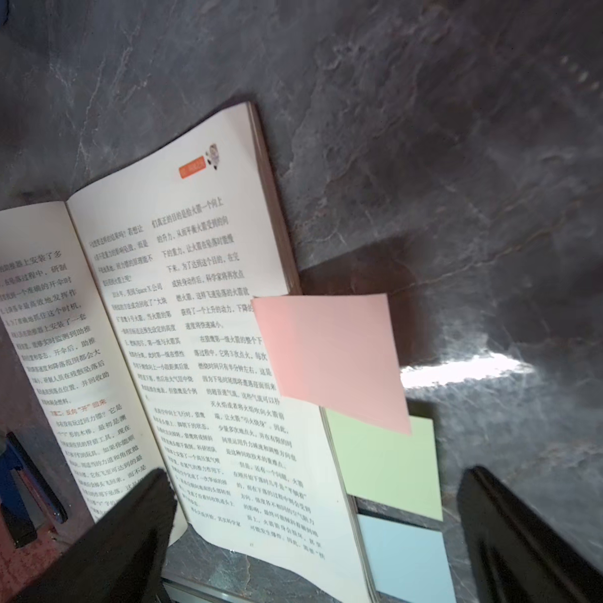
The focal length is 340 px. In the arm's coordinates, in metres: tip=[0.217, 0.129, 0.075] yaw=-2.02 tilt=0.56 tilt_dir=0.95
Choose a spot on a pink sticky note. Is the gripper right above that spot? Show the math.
Pink sticky note: at (330, 344)
Going straight down, the gripper lands at: (385, 385)
Gap right in the image ≈ -0.028 m
Gap up in the image ≈ 0.009 m
Image right, in the arm's axes = (cos(yaw), sin(yaw)) = (cos(-2.02), sin(-2.02)) = (-0.434, -0.901)
Image up, in the arm's axes = (-sin(yaw), cos(yaw)) = (0.901, -0.434)
Move = gap right · image right + gap up · image up = -0.028 · (-0.434, -0.901) + 0.009 · (0.901, -0.434) = (0.020, 0.021) m
Target = tip + move = (0.217, 0.129) + (0.020, 0.021) = (0.237, 0.150) m
Distance to move = √(0.020² + 0.021²) = 0.029 m
Lined up (within 0.02 m)? 0.029 ≥ 0.02, so no
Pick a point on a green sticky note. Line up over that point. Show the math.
Green sticky note: at (387, 461)
Going straight down, the gripper lands at: (385, 385)
Gap right in the image ≈ 0.001 m
Gap up in the image ≈ -0.046 m
Image right, in the arm's axes = (cos(yaw), sin(yaw)) = (cos(-2.02), sin(-2.02)) = (-0.434, -0.901)
Image up, in the arm's axes = (-sin(yaw), cos(yaw)) = (0.901, -0.434)
Move = gap right · image right + gap up · image up = 0.001 · (-0.434, -0.901) + (-0.046) · (0.901, -0.434) = (-0.042, 0.019) m
Target = tip + move = (0.217, 0.129) + (-0.042, 0.019) = (0.175, 0.148) m
Distance to move = √((-0.042)² + 0.019²) = 0.046 m
Already lined up (within 0.02 m)? 0.046 ≥ 0.02, so no
